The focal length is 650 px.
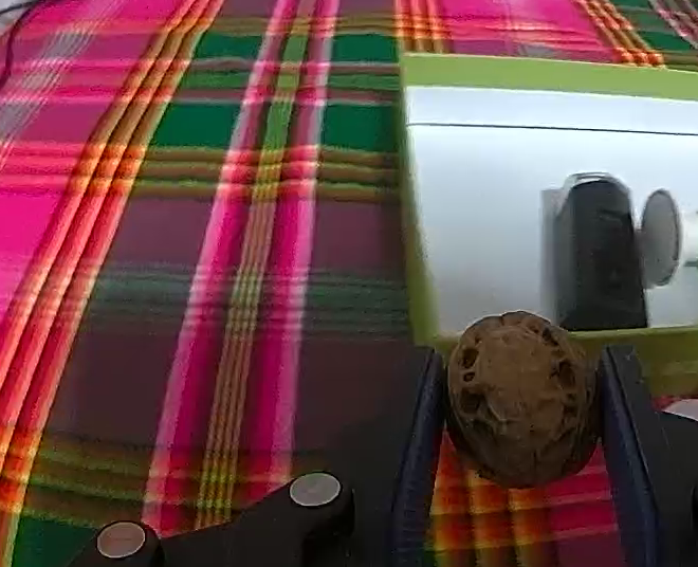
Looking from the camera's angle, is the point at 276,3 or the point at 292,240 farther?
the point at 276,3

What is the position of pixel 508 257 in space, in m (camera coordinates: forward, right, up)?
(0.222, 0.055, 0.009)

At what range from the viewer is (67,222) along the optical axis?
23.8cm

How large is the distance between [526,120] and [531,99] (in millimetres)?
10

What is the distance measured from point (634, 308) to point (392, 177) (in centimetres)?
11.2

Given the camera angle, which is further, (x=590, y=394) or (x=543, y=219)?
(x=543, y=219)

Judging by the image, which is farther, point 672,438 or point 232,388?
point 232,388

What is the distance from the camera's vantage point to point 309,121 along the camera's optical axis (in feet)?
0.923

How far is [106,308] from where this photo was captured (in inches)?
8.24

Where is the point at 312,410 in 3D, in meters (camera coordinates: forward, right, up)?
(0.183, -0.011, -0.036)

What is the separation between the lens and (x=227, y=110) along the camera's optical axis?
290mm

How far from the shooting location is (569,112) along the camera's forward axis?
0.269m

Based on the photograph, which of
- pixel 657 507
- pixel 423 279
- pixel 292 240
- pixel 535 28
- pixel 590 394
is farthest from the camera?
pixel 535 28

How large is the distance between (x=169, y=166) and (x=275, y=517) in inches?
8.10

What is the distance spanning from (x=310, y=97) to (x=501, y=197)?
0.353 ft

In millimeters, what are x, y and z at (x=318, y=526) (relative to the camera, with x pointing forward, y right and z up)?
(79, -5, -31)

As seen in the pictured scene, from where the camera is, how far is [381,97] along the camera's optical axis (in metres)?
0.296

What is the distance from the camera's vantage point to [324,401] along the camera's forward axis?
18.5cm

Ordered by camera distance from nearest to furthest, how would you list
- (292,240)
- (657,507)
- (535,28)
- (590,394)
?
(657,507), (590,394), (292,240), (535,28)

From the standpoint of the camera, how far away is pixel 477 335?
113 mm

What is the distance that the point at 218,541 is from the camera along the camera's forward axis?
8.3cm

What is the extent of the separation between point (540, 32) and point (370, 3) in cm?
10.8

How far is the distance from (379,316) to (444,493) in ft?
0.207
